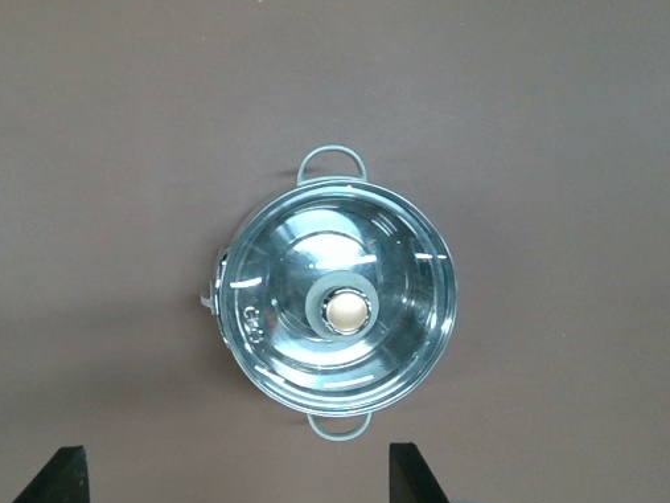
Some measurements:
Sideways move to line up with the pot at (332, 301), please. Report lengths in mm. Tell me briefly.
Looks like 69 millimetres right.
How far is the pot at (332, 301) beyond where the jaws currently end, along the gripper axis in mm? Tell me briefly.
Roughly 314 millimetres ahead of the tips.
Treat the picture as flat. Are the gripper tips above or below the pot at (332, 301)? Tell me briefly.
In the picture, the gripper tips are below the pot at (332, 301).
